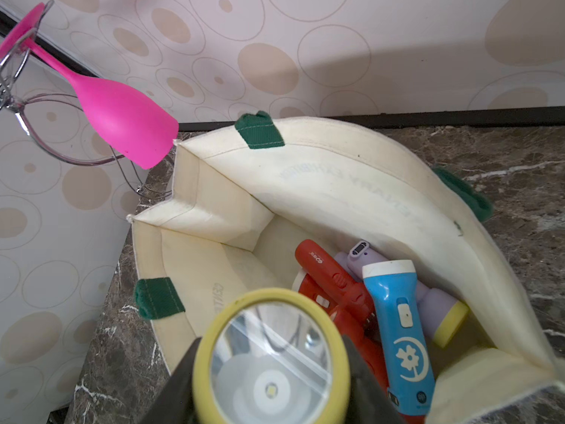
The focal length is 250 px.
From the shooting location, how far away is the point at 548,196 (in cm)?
29.5

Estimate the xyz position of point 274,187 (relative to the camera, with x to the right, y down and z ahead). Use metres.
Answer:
(-0.011, -0.030, 0.334)

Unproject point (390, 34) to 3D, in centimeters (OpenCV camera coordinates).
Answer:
(12.9, -19.8, 30.3)

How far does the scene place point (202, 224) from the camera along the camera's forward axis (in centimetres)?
29.1

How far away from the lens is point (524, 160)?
0.312 m

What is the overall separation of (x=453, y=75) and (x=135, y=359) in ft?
2.361

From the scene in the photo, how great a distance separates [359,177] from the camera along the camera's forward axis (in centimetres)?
21.8

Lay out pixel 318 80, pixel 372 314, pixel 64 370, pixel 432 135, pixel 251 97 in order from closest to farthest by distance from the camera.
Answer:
pixel 372 314 → pixel 432 135 → pixel 318 80 → pixel 251 97 → pixel 64 370

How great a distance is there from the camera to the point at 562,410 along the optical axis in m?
0.252

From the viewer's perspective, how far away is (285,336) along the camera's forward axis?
80mm

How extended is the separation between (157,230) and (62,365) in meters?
0.625

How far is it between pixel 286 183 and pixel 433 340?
0.215 m

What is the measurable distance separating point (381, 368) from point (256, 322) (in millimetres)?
218

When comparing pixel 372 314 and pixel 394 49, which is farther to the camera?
pixel 394 49

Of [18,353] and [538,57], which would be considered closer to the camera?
[538,57]

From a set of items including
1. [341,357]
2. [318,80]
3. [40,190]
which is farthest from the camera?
[40,190]

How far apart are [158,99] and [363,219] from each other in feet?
1.851

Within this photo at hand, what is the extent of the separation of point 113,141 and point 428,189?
1.131 feet

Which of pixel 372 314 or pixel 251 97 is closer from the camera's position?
pixel 372 314

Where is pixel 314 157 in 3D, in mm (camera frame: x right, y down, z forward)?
(30, -47, 236)

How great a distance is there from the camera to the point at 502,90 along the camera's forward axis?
333 mm

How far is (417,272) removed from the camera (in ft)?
0.915

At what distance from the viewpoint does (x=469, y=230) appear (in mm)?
139
